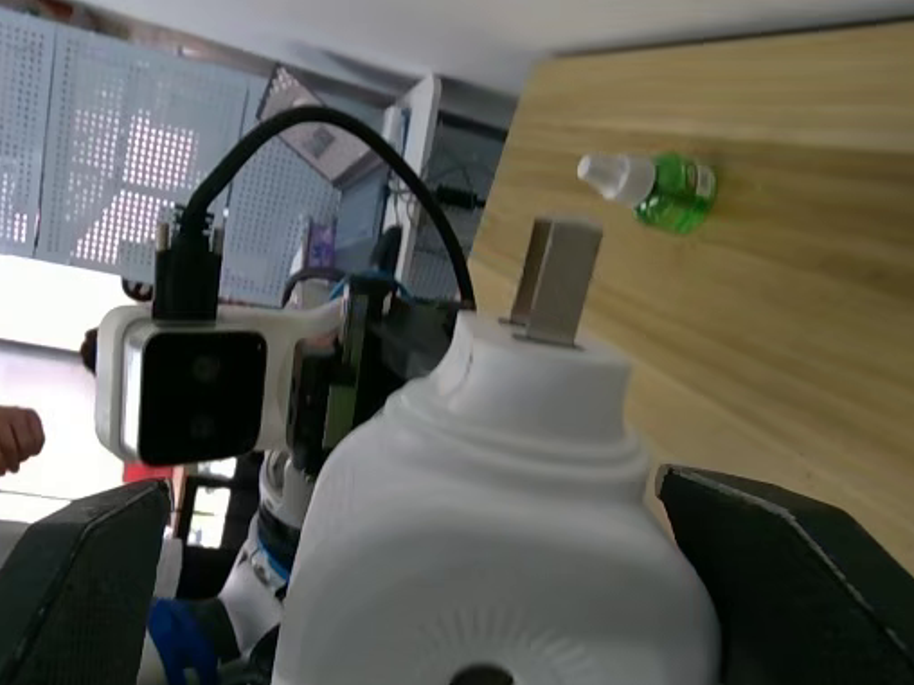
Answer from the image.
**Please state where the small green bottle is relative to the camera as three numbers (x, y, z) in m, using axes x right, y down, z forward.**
(0.176, -0.134, 0.401)

